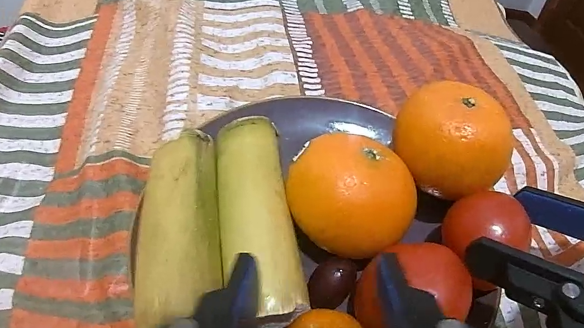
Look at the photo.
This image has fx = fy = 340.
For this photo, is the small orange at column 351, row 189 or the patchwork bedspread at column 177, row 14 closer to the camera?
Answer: The small orange is closest.
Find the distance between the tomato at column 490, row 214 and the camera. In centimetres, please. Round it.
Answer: 14 cm or so.
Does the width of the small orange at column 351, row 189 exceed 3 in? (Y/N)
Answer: N
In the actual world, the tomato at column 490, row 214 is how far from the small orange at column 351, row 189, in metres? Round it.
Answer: Around 0.06 m.
